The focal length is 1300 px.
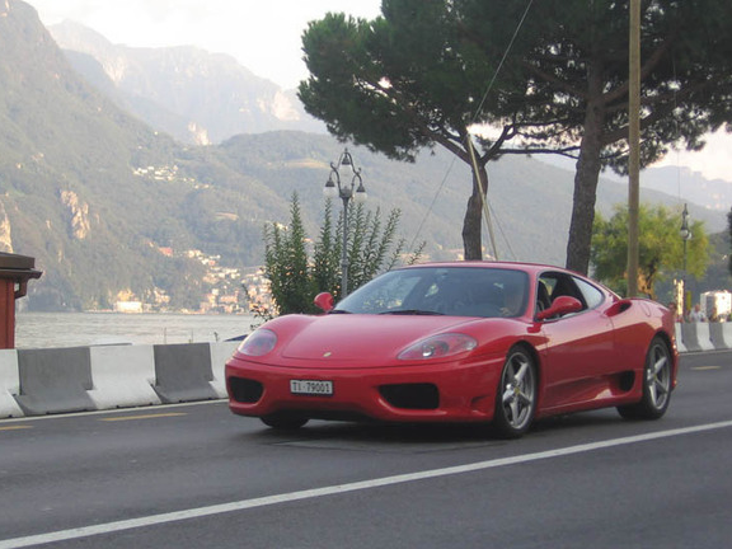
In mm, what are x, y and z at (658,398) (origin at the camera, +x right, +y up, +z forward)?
(2578, -1091, 11440)

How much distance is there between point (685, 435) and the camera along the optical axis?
9.96m

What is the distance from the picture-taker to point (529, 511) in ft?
20.6

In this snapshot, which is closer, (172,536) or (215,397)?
(172,536)

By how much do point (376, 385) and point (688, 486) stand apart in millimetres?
2364

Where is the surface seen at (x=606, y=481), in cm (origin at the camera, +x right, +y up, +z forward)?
(137, -117, 739)

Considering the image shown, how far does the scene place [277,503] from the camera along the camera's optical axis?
6.43 metres

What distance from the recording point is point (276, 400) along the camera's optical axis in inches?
361

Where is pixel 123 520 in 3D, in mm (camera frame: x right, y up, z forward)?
(-1102, -1120, 5924)

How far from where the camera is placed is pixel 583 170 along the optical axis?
3793 centimetres

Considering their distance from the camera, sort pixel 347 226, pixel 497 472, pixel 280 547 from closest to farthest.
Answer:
1. pixel 280 547
2. pixel 497 472
3. pixel 347 226

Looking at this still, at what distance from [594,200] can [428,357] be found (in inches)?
1193

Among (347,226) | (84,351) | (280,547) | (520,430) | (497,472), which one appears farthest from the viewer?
(347,226)

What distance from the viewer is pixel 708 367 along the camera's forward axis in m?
22.7

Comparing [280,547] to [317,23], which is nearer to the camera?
[280,547]

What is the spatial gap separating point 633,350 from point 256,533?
6085 mm

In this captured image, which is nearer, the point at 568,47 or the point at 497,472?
the point at 497,472

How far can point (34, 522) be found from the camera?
19.3 ft

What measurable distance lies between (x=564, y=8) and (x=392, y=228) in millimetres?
7390

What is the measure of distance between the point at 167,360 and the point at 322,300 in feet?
15.0

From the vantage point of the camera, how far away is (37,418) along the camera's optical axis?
12108mm

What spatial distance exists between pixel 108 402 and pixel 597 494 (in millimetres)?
7699

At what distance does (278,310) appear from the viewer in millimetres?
32004
